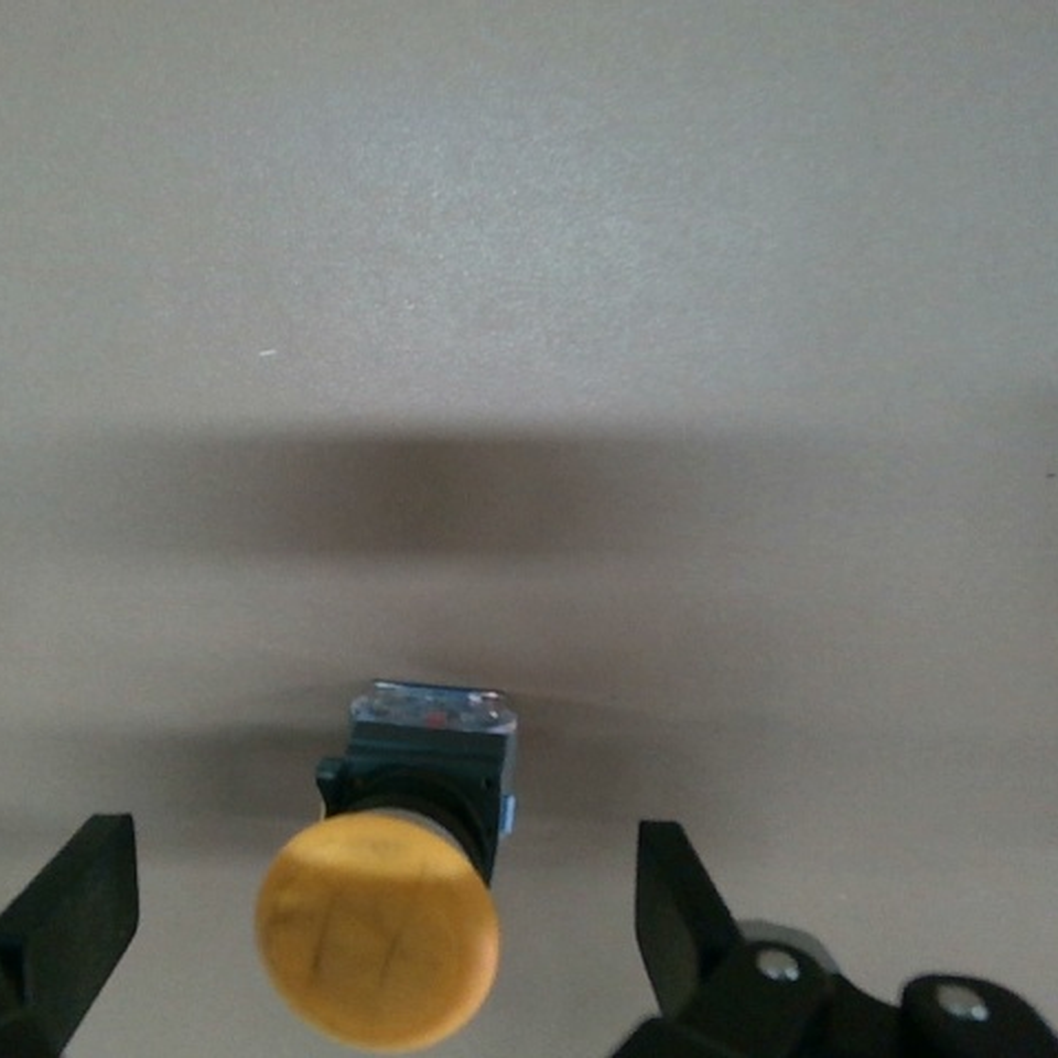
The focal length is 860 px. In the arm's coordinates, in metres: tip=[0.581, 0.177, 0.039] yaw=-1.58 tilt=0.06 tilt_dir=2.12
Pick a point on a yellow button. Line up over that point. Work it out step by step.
Yellow button: at (378, 926)
Spot straight below the gripper: (394, 842)
Offset right in the image ≈ 0.001 m
Offset up in the image ≈ 0.005 m (measured in the arm's xy plane; from this camera angle, the point appears below the landing spot)
Image right, in the arm's axes = (cos(yaw), sin(yaw)) = (cos(-1.58), sin(-1.58)) = (-0.009, -1.000)
Image up, in the arm's axes = (-sin(yaw), cos(yaw)) = (1.000, -0.009)
Move = offset right * image right + offset up * image up = 0.001 * (-0.009, -1.000) + 0.005 * (1.000, -0.009) = (0.005, -0.001) m
New position = tip + move = (0.581, 0.177) + (0.005, -0.001) = (0.586, 0.176) m
Length of the move = sqrt(0.005^2 + (-0.001)^2) = 0.005 m
Lined up to begin with (within 0.02 m)? 0.005 < 0.02, so yes
